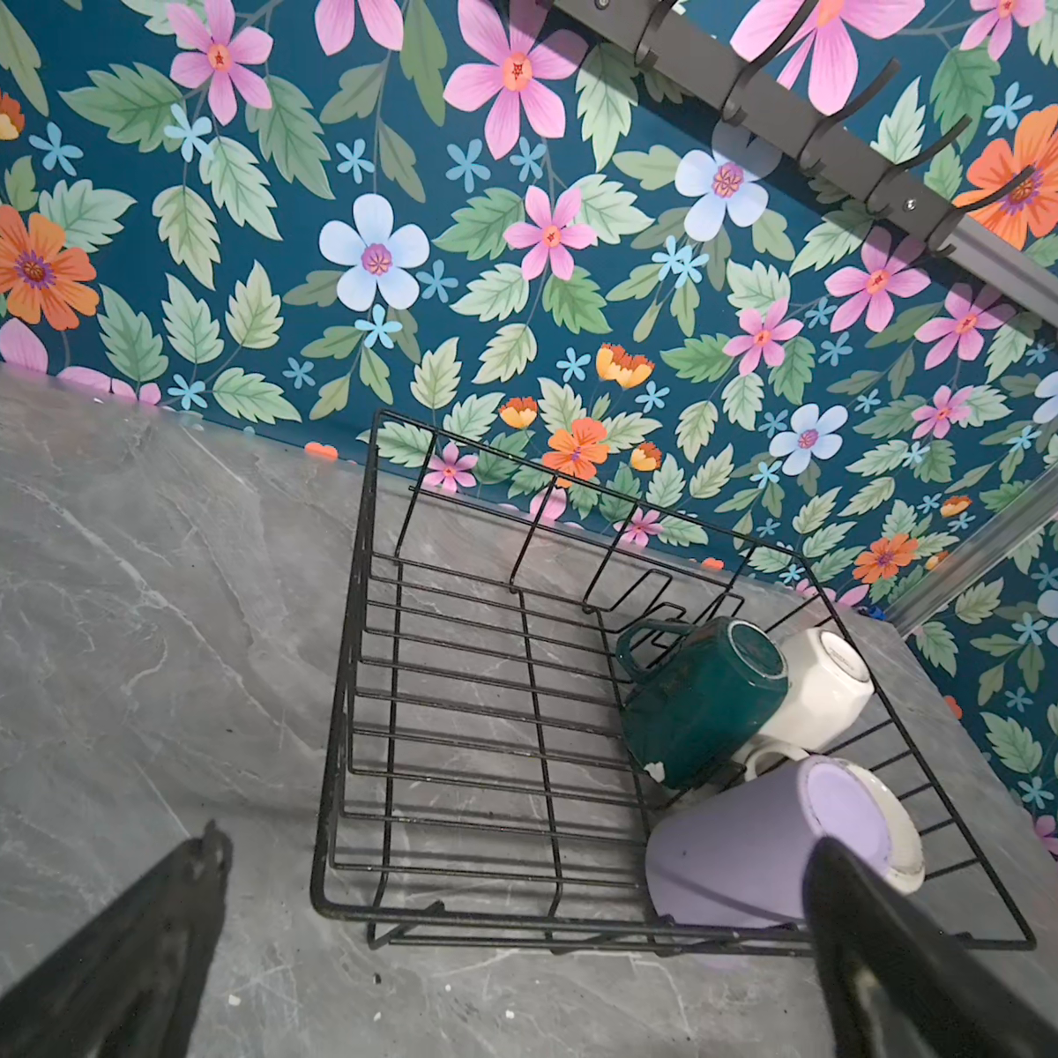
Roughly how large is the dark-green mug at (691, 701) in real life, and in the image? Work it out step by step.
True span ≈ 12.1 cm
Edge pixels: (621, 708), (785, 692)
Span in the image = sqrt((785 - 621)^2 + (708 - 692)^2) = 165 px
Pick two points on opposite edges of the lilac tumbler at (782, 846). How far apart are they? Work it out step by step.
True span ≈ 14.4 cm
Edge pixels: (653, 903), (877, 805)
Span in the image = sqrt((877 - 653)^2 + (903 - 805)^2) = 244 px
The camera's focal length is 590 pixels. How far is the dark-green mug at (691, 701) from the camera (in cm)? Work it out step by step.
Depth = focal length * true span / span in the image = 590 * 12.1 / 165 = 43.3 cm
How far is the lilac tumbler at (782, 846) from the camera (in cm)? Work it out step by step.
Depth = focal length * true span / span in the image = 590 * 14.4 / 244 = 34.8 cm
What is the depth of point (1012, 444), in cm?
71.7
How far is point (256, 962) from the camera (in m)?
0.295
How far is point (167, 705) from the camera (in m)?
0.359
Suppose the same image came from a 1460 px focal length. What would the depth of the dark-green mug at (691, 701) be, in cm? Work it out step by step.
Depth = focal length * true span / span in the image = 1460 * 12.1 / 165 = 107.1 cm
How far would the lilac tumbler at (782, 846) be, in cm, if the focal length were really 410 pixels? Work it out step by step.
Depth = focal length * true span / span in the image = 410 * 14.4 / 244 = 24.2 cm
